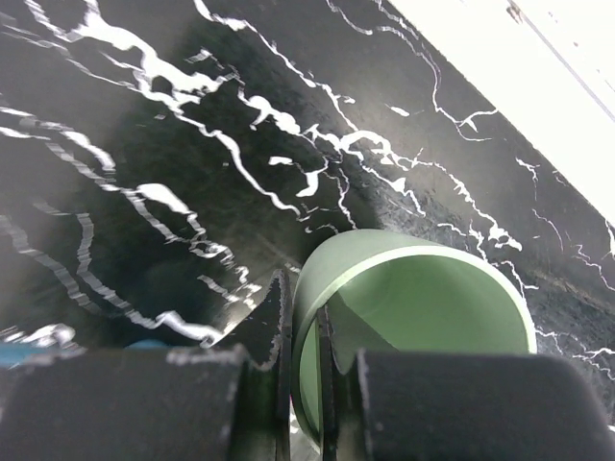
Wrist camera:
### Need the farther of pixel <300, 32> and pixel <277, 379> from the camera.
pixel <300, 32>

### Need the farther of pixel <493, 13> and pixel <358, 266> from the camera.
pixel <493, 13>

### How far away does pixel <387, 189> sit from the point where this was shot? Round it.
~21 centimetres

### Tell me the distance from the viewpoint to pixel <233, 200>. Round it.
~20 centimetres

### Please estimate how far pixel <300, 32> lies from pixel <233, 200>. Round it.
~9 centimetres

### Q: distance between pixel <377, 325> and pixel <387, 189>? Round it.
~8 centimetres

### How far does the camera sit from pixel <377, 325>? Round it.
~21 centimetres

